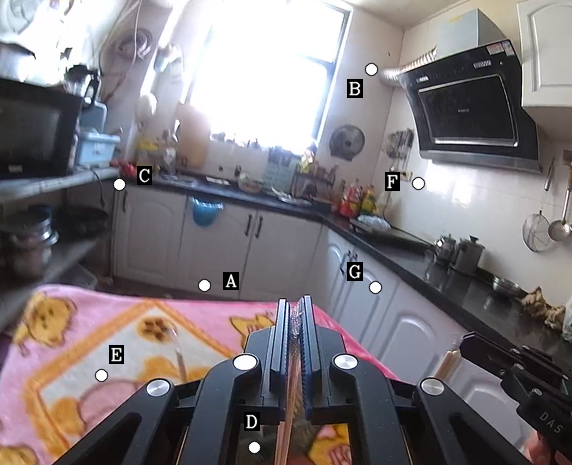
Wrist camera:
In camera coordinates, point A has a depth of one hundred sixty-five centimetres.
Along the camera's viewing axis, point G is one hundred seven centimetres out.
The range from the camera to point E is thirty-four centimetres.
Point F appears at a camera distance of one hundred seventy centimetres.
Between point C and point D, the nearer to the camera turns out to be point D.
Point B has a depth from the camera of two hundred six centimetres.
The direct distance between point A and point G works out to one hundred four centimetres.
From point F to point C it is one hundred eighty-six centimetres.
